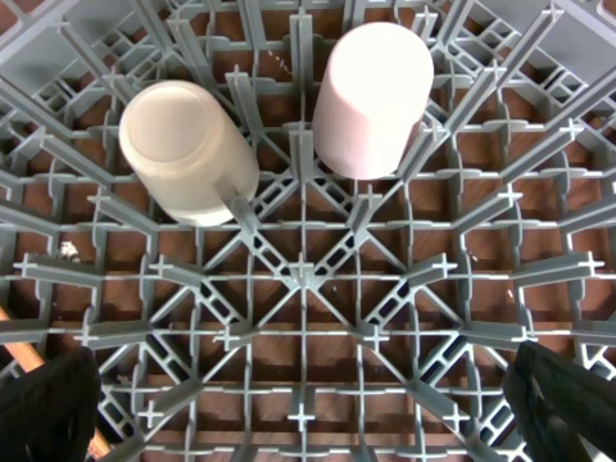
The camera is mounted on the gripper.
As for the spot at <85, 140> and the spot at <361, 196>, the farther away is the spot at <85, 140>.
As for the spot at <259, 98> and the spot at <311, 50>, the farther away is the spot at <259, 98>.
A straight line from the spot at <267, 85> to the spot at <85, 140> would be 15.1 centimeters long.
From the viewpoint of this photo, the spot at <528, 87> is 32.3 centimeters away.
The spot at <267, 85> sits 32.4 centimeters from the camera.
